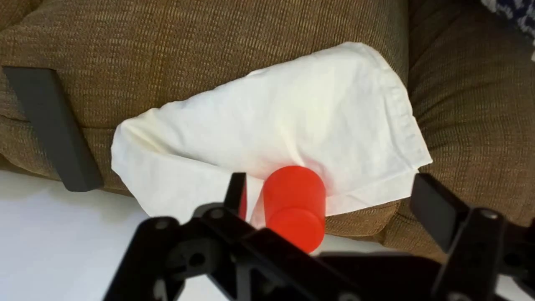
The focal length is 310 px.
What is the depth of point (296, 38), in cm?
36.0
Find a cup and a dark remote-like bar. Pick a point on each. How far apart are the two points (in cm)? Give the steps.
Cup: at (294, 192), depth ≈ 32.2 cm
Dark remote-like bar: at (54, 125), depth ≈ 34.4 cm
Offset in the image plane ≈ 27.7 cm
Depth offset = 34.4 − 32.2 = 2.2 cm
Distance = √(offset in the image plane² + depth offset²) = √(27.7² + 2.2²) = 27.8 cm
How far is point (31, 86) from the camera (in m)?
0.32
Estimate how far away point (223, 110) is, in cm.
33.4
